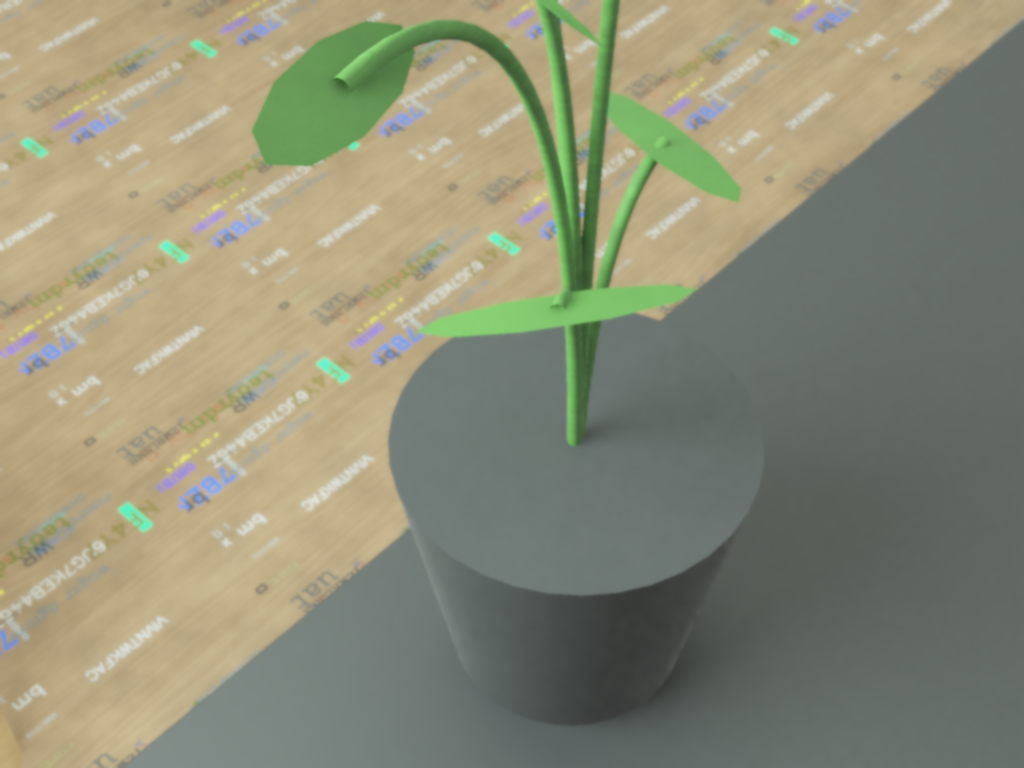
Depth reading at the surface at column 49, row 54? 1.99 m.
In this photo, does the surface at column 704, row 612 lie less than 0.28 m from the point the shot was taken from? No.
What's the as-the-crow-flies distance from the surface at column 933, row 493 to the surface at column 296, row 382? 1.08 m.
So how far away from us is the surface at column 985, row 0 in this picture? 2.06 m.
